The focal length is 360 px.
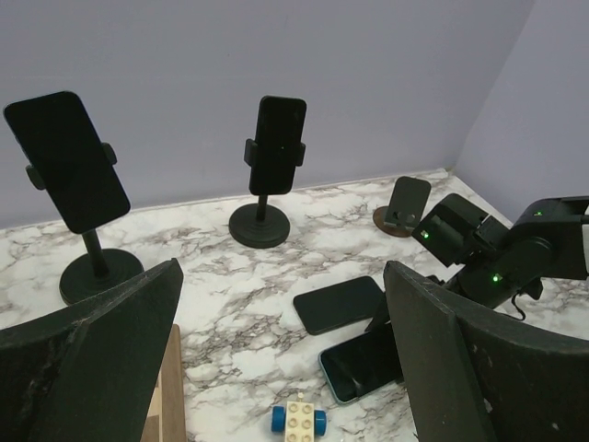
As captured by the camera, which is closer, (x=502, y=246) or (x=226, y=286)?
(x=502, y=246)

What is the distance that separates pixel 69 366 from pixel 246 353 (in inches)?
16.89

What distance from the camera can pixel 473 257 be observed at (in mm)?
397

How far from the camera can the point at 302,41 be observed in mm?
594

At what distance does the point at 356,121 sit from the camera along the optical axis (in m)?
0.75

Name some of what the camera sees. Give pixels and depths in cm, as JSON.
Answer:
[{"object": "teal-edged phone", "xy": [354, 364], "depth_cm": 48.5}, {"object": "dark phone", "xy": [339, 304], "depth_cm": 55.9}]

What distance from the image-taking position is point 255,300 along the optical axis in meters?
0.55

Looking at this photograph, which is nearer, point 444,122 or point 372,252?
point 372,252

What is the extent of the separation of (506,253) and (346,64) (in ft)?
1.49

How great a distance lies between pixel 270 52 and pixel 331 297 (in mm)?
408

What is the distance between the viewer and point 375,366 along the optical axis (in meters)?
0.49

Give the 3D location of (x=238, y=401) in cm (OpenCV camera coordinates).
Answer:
(-7.0, 21.3, 43.3)

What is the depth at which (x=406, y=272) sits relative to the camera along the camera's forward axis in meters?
0.13

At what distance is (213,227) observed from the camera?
0.66m

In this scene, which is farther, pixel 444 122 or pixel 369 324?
pixel 444 122

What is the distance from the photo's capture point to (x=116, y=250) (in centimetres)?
56.2

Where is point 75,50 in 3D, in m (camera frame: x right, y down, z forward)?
(-0.297, -0.236, 0.479)

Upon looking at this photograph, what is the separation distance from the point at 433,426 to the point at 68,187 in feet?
1.39
